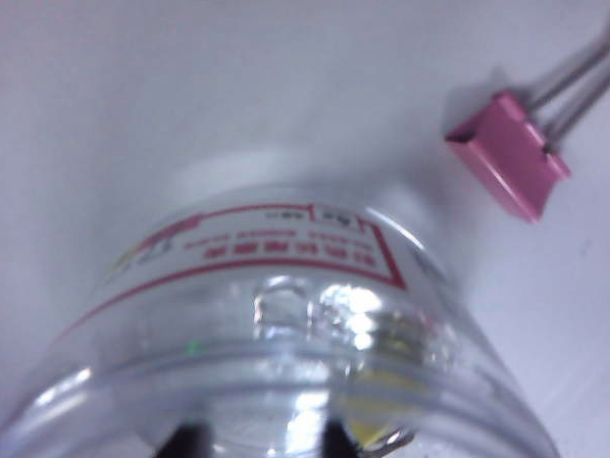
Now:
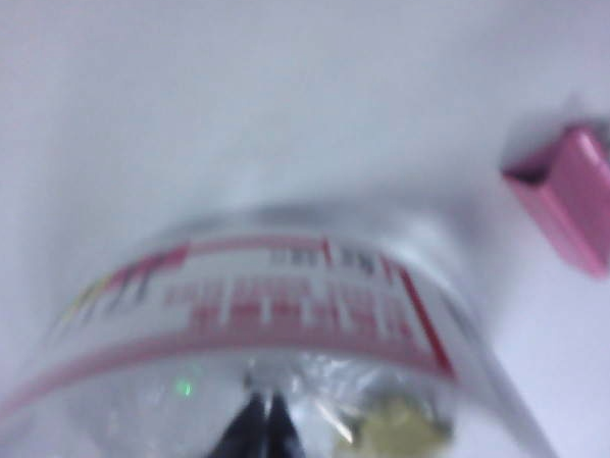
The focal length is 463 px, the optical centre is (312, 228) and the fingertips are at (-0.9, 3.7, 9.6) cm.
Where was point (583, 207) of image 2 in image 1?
[512, 162]
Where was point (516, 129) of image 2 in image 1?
[452, 99]
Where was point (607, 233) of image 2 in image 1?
[538, 185]
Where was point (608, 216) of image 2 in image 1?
[537, 170]
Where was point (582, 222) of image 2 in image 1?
[514, 176]
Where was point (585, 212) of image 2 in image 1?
[515, 167]
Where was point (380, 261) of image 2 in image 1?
[355, 218]
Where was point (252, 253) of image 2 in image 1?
[251, 214]
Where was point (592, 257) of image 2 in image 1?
[525, 205]
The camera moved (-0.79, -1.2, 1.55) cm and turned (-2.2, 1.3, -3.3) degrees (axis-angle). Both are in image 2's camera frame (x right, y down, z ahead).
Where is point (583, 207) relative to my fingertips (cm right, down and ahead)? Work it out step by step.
Match in image 1: (512, 162)
Lens distortion: small
With the camera's turn undone = (512, 162) rotated by (2.2, -1.3, 3.3) degrees = (505, 156)
Shift in x = 505 - 583 = -78 px
Pixels from centre = 505 - 312 = 193 px
Depth = (focal length · move right - pixels from centre · move ahead) / shift = (463 · (-0.79) - 193 · 1.55) / (-78) = (-365.77 - 299.15) / (-78) = -664.92 / (-78) = 8.5 cm
Right of the camera = (x - centre x) · depth / focal length = (583 - 312) · 8.5 / 463 = 5.0 cm
Down from the camera = (y - centre y) · depth / focal length = (207 - 228) · 8.5 / 463 = -0.4 cm
From the fingertips = (right, down, depth) - fingertips = (5.0, -0.4, 8.5) - (-0.9, 3.7, 9.6) = (5.9, -4.1, -1.1) cm
Is that point where the fingertips would close? no
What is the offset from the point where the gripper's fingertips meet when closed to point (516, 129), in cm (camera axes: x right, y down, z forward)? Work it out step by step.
Match in image 1: (452, 99)
Lens distortion: small
With the camera's turn undone = (452, 99) rotated by (2.2, -1.3, 3.3) degrees = (450, 89)
Shift in x = 450 - 516 = -66 px
Pixels from centre = 450 - 312 = 138 px
Depth = (focal length · move right - pixels from centre · move ahead) / shift = (463 · (-0.79) - 138 · 1.55) / (-66) = (-365.77 - 213.9) / (-66) = -579.67 / (-66) = 8.8 cm
Right of the camera = (x - centre x) · depth / focal length = (516 - 312) · 8.8 / 463 = 3.9 cm
Down from the camera = (y - centre y) · depth / focal length = (129 - 228) · 8.8 / 463 = -1.9 cm
From the fingertips = (right, down, depth) - fingertips = (3.9, -1.9, 8.8) - (-0.9, 3.7, 9.6) = (4.8, -5.6, -0.8) cm
Is that point where the fingertips would close? no
